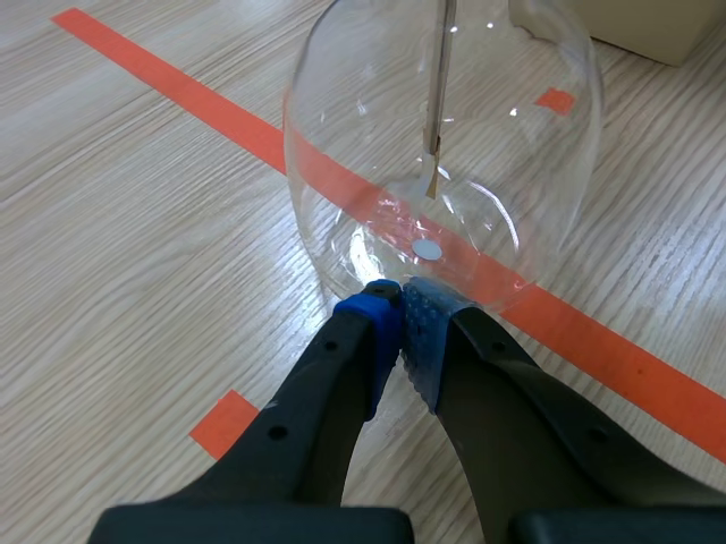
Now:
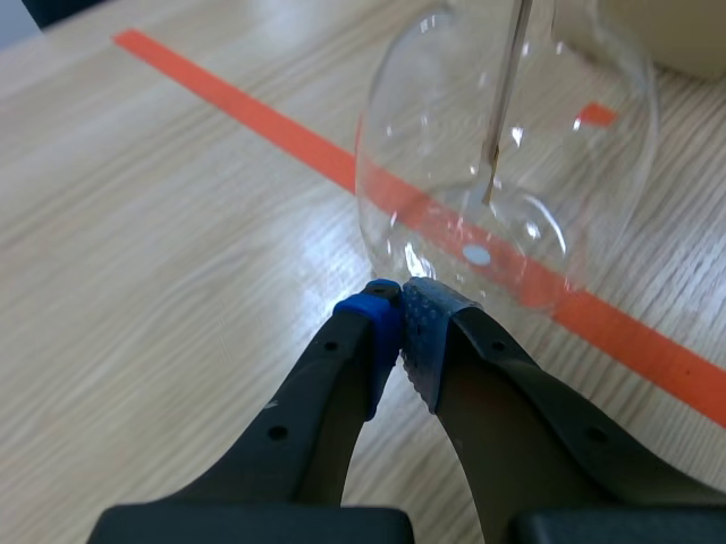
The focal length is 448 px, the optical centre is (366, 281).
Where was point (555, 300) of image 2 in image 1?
[506, 298]
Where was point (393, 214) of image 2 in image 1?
[339, 208]
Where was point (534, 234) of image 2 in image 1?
[488, 227]
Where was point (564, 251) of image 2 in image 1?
[517, 245]
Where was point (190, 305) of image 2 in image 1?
[123, 308]
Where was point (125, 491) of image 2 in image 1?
[43, 513]
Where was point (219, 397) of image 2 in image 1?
[150, 407]
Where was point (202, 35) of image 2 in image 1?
[149, 15]
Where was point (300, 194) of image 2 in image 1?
[244, 186]
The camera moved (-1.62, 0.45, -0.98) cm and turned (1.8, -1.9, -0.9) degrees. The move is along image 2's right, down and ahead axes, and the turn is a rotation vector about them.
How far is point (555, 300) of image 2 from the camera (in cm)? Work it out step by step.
Match in image 1: (506, 298)
Lens distortion: small
Corrected for the turn = (506, 298) rotated by (-1.8, 1.9, 0.9) degrees = (522, 315)
Shift in x = 522 - 555 = -33 px
Pixels from centre = 522 - 366 = 156 px
Depth = (focal length * move right - pixels from centre * move ahead) / shift = (448 * (-1.62) - 156 * (-0.98)) / (-33) = (-725.76 - (-152.88)) / (-33) = -572.88 / (-33) = 17.4 cm
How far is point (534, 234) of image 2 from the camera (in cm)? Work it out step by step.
Match in image 1: (488, 227)
Lens distortion: small
Corrected for the turn = (488, 227) rotated by (-1.8, 1.9, 0.9) degrees = (504, 243)
Shift in x = 504 - 534 = -30 px
Pixels from centre = 504 - 366 = 138 px
Depth = (focal length * move right - pixels from centre * move ahead) / shift = (448 * (-1.62) - 138 * (-0.98)) / (-30) = (-725.76 - (-135.24)) / (-30) = -590.52 / (-30) = 19.7 cm
